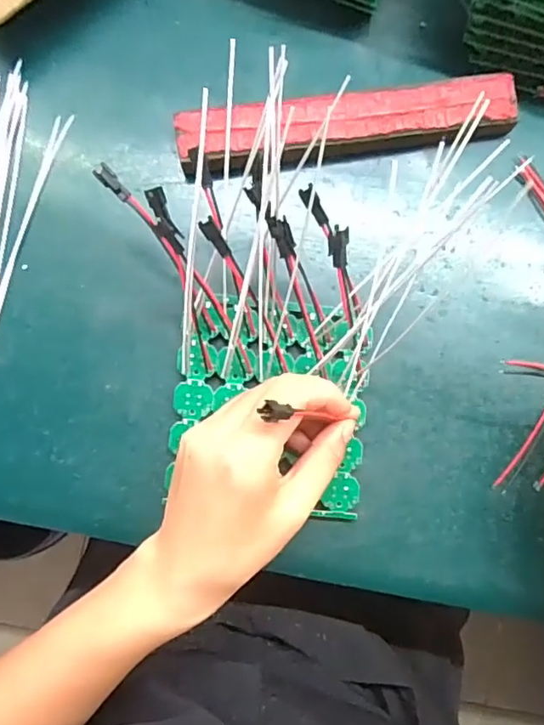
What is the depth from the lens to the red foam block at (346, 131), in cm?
31.4
